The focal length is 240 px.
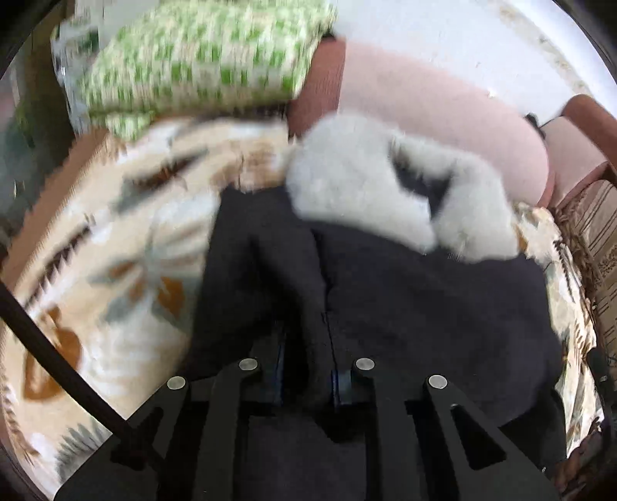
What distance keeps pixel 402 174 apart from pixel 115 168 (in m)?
0.474

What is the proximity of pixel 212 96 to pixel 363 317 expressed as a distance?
0.394m

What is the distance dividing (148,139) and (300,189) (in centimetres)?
33.7

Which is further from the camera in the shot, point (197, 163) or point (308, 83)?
point (308, 83)

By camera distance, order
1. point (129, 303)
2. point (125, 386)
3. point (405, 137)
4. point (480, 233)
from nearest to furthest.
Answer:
point (125, 386) < point (129, 303) < point (480, 233) < point (405, 137)

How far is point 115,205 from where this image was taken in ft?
0.840

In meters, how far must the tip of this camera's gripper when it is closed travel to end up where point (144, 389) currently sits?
0.165

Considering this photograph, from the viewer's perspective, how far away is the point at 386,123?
370 mm

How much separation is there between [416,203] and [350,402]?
0.249 metres

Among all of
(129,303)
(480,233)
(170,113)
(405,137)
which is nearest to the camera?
(129,303)

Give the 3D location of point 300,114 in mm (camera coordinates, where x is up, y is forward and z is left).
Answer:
(272, 394, 12)

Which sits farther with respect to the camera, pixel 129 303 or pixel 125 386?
pixel 129 303

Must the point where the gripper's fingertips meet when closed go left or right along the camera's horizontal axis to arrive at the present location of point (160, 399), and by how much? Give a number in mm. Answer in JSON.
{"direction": "left", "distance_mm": 46}

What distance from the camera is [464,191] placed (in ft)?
0.878

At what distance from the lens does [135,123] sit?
1.056 ft

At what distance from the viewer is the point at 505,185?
1.364ft

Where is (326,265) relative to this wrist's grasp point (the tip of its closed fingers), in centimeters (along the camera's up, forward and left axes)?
(2.9, 3.4, -1.4)

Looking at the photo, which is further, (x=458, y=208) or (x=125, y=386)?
(x=458, y=208)

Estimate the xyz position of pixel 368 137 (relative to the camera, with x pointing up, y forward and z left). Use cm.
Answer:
(14.9, 25.9, -7.6)

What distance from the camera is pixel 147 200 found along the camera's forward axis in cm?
26.9

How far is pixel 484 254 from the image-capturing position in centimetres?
23.2

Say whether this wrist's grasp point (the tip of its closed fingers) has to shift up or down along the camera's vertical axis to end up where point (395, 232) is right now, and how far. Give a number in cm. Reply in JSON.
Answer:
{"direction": "up", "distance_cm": 6.0}

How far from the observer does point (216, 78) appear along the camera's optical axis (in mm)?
267

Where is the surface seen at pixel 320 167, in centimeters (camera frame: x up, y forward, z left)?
(9.9, 25.0, -1.5)

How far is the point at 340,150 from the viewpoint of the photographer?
0.249 metres

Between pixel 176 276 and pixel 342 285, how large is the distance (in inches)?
6.72
